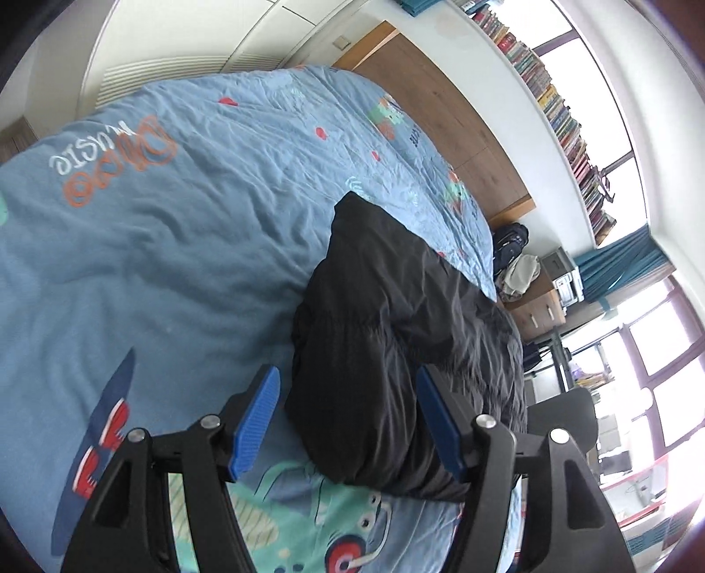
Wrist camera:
i need the depth for the blue bedspread seen at (176, 247)
Report lengths in cm. Reply in plain English.
Answer: Looks like 21.5cm.
What's the straight distance from the point at (187, 258) over to the blue bedspread seen at (176, 247) (cm)? Reply in plain English.
Answer: Roughly 1.5cm in a straight line.
Which is nearer to the camera, would you say: the point at (546, 223) or the point at (302, 88)? Reply in plain English.
Answer: The point at (302, 88) is nearer the lens.
How far is the point at (410, 91) away from the point at (546, 223) (cm)? Reply in plain English.
Answer: Straight line: 132.6cm.
Roughly how far is the point at (157, 274) from the point at (480, 273) in the actual scene (cm)? Reply in plain English.
Answer: approx 120.3cm
How much farther into the scene does the point at (563, 305) lie than the point at (187, 258) (cm)? Reply in plain English.
Answer: by 139.5cm
Between the point at (480, 273) and the point at (157, 274), which is further from where the shot was taken? Reply in plain English.
Answer: It's the point at (480, 273).
